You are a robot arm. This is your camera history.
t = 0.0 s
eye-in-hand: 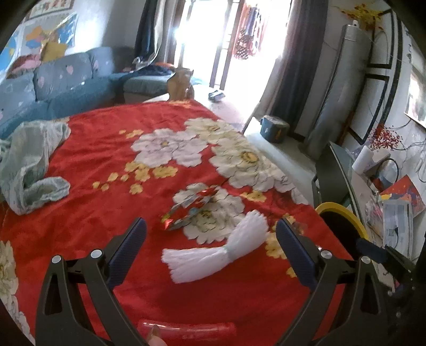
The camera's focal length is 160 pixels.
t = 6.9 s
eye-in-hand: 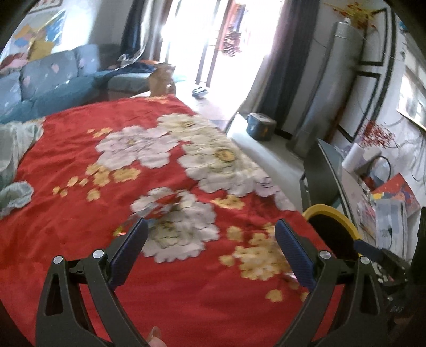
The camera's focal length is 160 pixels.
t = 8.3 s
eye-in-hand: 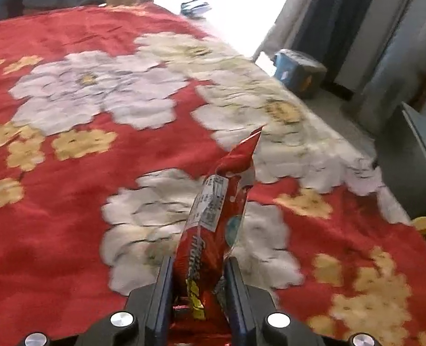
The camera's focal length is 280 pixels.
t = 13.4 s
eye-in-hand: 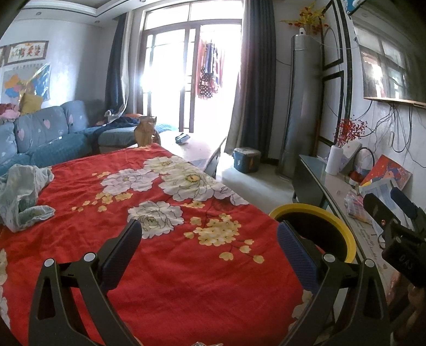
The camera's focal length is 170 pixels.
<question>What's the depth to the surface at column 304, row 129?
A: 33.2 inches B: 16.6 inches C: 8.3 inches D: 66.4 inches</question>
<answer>D</answer>
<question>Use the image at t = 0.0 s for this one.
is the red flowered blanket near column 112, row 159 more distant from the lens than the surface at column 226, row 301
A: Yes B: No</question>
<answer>A</answer>
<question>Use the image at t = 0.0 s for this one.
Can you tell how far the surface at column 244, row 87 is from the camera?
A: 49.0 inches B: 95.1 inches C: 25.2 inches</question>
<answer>B</answer>
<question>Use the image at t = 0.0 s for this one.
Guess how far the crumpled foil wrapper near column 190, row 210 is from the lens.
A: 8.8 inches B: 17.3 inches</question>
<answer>A</answer>
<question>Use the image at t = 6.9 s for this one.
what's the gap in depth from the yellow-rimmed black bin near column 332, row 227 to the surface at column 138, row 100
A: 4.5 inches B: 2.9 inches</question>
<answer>A</answer>
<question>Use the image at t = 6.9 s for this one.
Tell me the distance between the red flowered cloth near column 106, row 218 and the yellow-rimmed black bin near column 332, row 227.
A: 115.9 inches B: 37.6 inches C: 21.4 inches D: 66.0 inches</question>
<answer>C</answer>
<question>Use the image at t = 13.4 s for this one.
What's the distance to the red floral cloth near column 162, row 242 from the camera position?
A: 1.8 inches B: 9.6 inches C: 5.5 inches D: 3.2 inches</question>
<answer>B</answer>
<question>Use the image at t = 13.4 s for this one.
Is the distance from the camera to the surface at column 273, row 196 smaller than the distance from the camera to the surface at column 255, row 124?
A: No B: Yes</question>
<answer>B</answer>
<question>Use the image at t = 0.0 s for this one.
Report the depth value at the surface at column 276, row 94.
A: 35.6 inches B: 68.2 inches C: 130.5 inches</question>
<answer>B</answer>
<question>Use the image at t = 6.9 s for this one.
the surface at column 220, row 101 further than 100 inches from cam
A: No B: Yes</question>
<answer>A</answer>
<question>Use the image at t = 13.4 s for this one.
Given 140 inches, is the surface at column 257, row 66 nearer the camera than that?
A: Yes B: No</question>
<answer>A</answer>
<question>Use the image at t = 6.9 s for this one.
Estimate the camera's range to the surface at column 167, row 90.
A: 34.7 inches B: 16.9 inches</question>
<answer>A</answer>
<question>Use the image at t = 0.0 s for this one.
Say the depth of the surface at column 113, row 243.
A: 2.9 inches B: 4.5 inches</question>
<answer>A</answer>
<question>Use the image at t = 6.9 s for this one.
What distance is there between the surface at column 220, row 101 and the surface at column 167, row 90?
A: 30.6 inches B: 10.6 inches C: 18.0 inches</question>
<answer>C</answer>
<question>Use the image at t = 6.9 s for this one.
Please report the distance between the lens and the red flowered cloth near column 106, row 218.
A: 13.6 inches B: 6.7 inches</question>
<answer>B</answer>
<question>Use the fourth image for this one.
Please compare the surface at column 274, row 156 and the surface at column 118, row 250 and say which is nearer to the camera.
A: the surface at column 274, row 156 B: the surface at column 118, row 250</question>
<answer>B</answer>
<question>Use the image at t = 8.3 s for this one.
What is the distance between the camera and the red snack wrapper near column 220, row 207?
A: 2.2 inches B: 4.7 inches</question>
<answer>B</answer>
